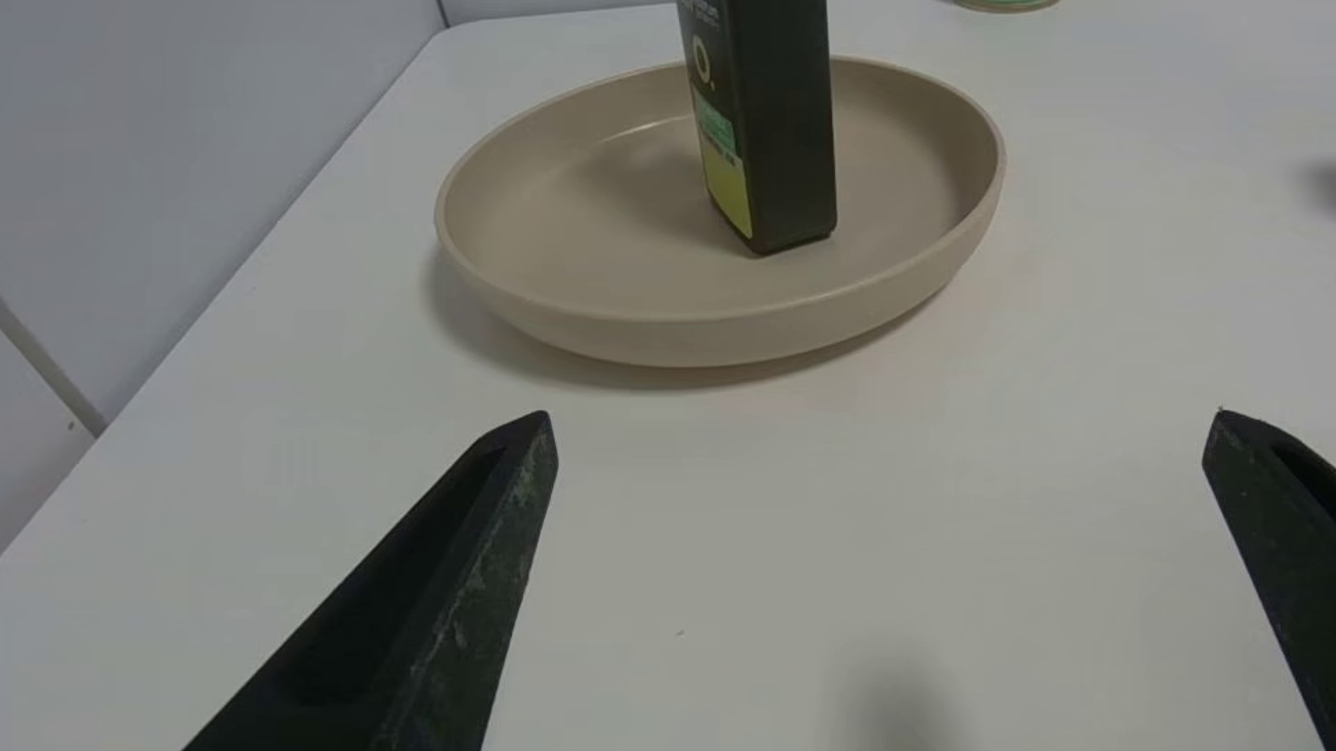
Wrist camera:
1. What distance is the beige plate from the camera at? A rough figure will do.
37 cm
